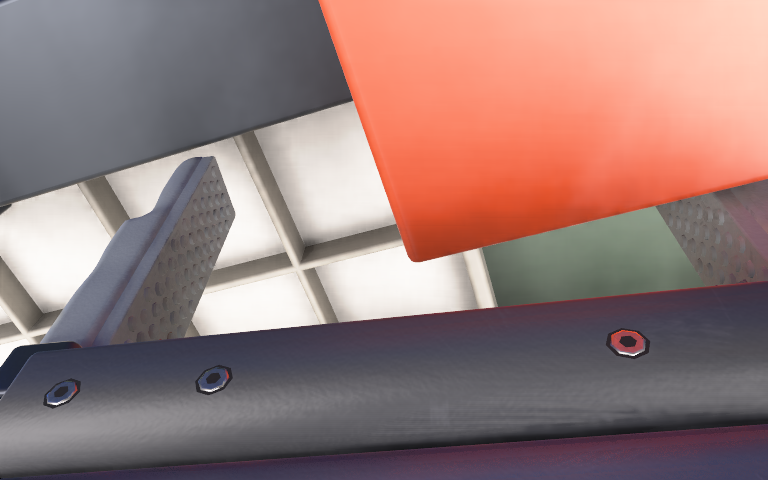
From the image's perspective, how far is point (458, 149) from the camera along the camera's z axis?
10.4cm

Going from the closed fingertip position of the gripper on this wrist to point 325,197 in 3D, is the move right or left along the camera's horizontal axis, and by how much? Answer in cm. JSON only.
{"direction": "left", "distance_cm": 3.0}

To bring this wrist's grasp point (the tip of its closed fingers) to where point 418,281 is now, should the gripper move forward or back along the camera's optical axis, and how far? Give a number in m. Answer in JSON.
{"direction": "forward", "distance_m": 0.062}

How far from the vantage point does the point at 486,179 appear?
0.107 metres

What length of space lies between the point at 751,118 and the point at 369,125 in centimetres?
6.4

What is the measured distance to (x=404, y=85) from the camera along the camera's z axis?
9.9cm

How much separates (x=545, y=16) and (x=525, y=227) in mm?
38

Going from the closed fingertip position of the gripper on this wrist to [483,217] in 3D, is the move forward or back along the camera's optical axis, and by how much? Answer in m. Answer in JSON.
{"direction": "back", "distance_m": 0.051}

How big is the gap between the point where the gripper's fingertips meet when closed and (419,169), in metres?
0.057

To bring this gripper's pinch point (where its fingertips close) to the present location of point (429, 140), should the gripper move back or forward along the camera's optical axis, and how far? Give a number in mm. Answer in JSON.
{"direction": "back", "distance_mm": 59}

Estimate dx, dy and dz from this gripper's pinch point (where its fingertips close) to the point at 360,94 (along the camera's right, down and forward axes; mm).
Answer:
(-14, -3, -62)

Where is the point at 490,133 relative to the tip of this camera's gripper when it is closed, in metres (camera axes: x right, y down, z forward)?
(0.008, 0.003, -0.060)

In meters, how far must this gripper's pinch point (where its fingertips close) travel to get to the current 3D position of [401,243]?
0.046

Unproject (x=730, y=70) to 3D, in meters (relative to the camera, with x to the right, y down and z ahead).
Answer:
(0.055, -0.027, 0.095)

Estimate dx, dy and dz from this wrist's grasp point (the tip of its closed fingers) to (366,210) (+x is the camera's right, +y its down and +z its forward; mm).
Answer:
(-16, 11, 48)

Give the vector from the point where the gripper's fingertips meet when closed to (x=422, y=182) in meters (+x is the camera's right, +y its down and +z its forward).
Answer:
(-0.003, 0.011, -0.055)

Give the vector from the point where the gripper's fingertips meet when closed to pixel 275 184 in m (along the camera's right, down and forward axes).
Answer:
(-0.047, 0.003, 0.042)

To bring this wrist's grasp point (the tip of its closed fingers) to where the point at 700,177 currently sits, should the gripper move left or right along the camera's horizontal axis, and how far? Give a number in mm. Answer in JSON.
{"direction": "right", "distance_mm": 46}

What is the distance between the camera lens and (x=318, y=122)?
0.194 m

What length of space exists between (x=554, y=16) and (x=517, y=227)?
0.123 ft
